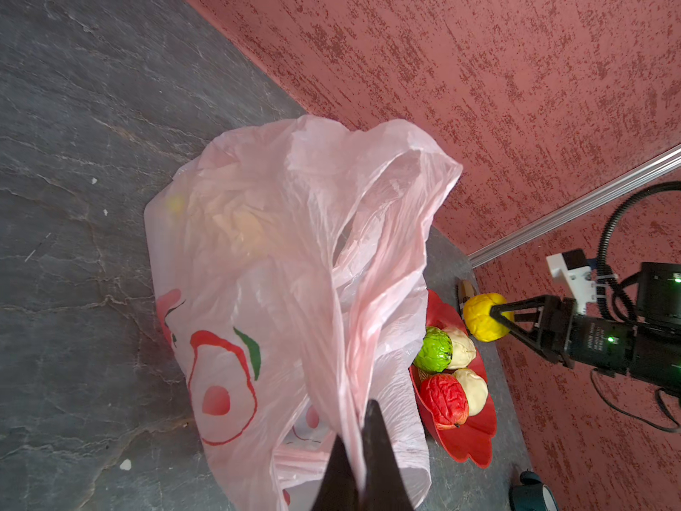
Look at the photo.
- Looking at this photo, is the spot at pixel (x=135, y=190) or the spot at pixel (x=579, y=407) farther from where the picture was taken? Answer in a sentence.
- The spot at pixel (x=579, y=407) sits farther back.
- Is the spot at pixel (x=630, y=326) set back farther from the camera than the spot at pixel (x=42, y=252)? Answer yes or no.
- Yes.
- is the spot at pixel (x=36, y=421) more distant from the lens than the spot at pixel (x=605, y=184)
Answer yes or no.
- No.
